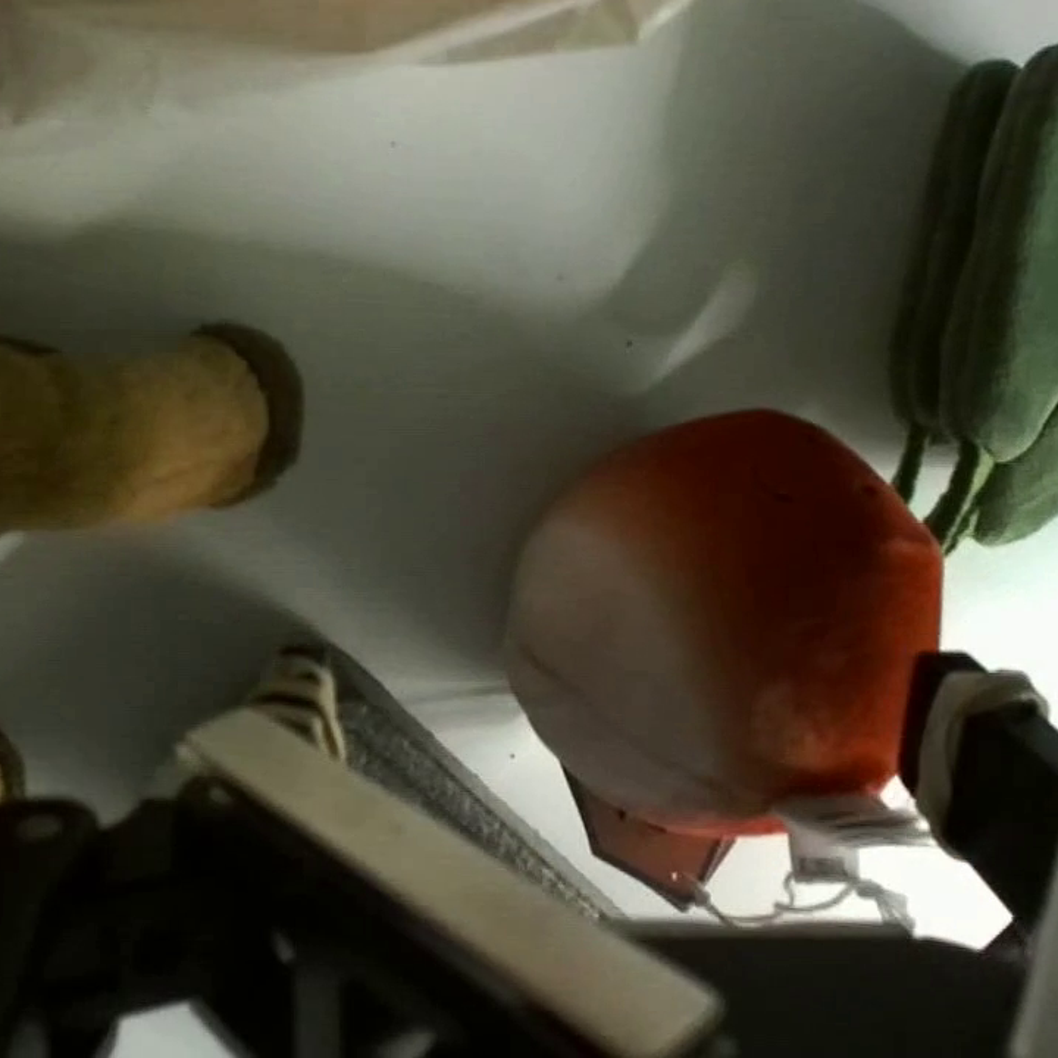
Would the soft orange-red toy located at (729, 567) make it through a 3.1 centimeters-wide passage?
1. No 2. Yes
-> 1
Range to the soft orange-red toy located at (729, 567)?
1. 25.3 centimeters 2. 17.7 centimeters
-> 2
